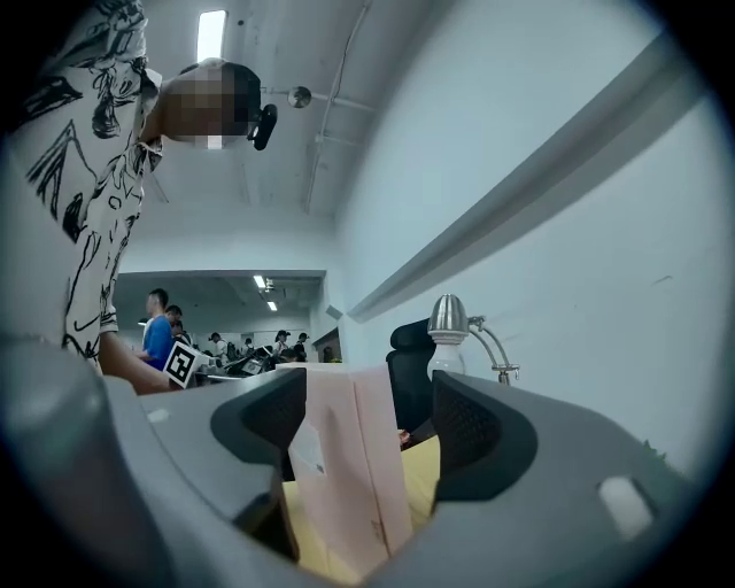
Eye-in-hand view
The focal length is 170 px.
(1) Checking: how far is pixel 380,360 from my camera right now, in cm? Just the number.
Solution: 161.1
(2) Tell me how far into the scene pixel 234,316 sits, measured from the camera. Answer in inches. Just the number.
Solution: 192.9
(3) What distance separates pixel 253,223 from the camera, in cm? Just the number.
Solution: 210.8
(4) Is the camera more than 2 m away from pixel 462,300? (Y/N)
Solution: N
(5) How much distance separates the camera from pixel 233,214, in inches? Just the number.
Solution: 79.8
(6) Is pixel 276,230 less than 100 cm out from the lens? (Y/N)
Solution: N
